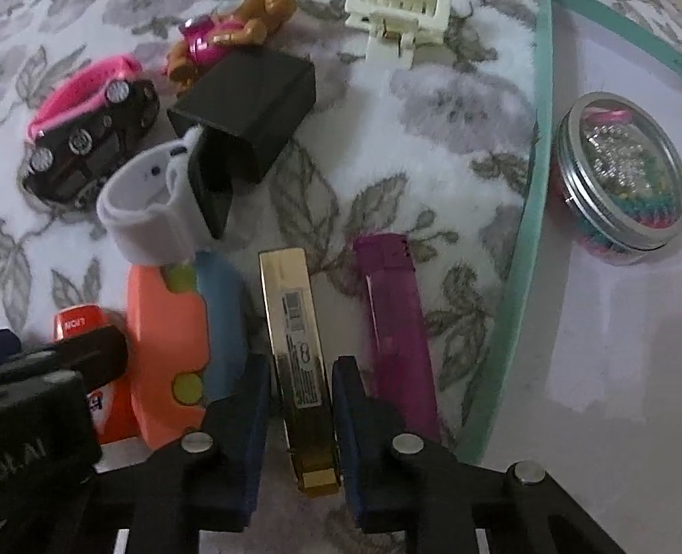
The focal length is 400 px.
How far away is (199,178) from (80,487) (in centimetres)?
9.5

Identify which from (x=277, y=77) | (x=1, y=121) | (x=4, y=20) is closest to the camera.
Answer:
(x=277, y=77)

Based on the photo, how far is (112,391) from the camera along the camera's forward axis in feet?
0.38

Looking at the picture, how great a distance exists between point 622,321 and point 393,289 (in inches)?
4.18

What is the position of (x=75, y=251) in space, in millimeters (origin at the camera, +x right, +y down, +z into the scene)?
(-116, -10, 150)

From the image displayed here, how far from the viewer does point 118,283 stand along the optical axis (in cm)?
14.7

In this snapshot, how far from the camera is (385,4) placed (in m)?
0.17

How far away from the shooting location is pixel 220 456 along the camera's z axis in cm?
7.6

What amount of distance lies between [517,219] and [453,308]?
0.05 m

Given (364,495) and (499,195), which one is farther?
(499,195)

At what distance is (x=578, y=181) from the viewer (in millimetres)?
128

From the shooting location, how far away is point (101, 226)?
0.502 ft

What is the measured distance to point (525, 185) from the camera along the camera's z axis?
0.16 metres

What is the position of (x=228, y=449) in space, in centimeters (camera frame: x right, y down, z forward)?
(-2.3, 3.7, 7.8)

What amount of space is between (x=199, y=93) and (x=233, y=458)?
0.13 m

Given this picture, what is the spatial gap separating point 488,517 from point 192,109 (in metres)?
0.16

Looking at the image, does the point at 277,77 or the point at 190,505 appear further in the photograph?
the point at 277,77

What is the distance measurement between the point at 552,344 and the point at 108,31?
296mm

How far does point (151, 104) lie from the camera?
15.2 cm

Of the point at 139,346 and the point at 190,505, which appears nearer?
the point at 190,505

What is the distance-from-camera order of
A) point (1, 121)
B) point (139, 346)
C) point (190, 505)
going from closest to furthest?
1. point (190, 505)
2. point (139, 346)
3. point (1, 121)

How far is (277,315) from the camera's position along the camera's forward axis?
12.6cm

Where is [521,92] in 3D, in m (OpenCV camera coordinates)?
(0.095, -0.092, 0.176)
